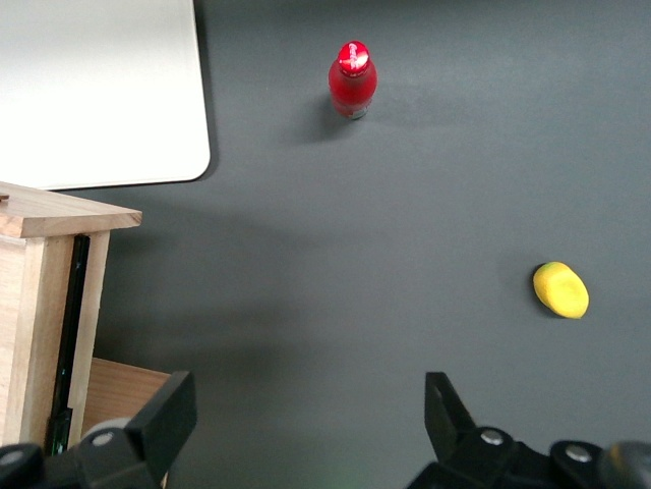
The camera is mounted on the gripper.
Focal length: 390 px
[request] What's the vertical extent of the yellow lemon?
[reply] Around 4.3 cm
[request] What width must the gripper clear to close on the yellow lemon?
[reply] Around 5.7 cm
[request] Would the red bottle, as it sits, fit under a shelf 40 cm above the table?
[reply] Yes
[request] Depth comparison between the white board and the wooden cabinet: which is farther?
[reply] The white board
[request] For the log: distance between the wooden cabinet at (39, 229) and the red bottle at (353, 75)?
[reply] Around 28.2 cm
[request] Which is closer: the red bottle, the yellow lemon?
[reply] The red bottle
